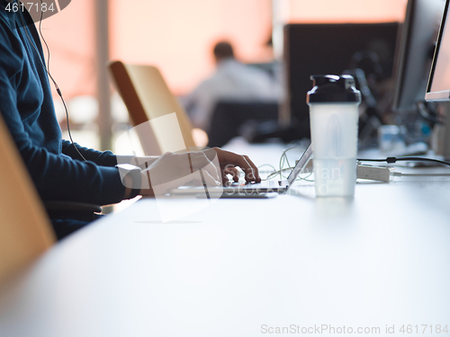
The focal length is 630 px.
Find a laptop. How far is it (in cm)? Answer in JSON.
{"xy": [254, 185], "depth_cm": 117.6}
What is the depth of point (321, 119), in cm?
103.1
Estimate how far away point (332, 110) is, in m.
1.021
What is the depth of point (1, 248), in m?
0.772
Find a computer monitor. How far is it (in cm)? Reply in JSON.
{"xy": [329, 57], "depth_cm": 226.4}
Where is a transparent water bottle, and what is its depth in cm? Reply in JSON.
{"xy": [334, 133], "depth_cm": 103.1}
